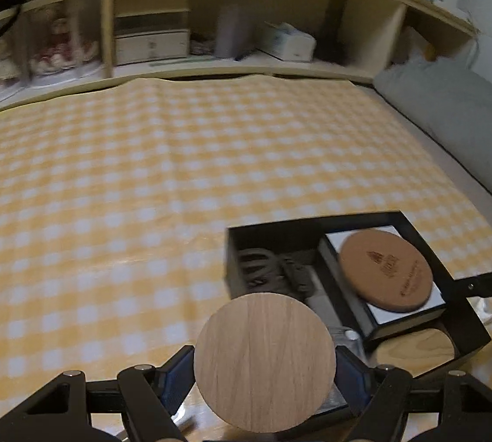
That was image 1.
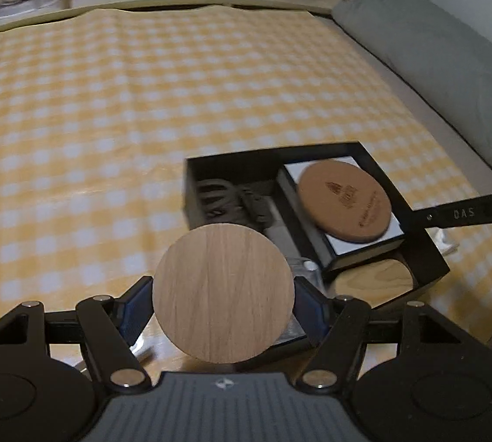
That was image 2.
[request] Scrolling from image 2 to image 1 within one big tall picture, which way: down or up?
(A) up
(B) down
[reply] A
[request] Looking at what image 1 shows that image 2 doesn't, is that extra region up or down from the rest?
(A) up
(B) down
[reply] A
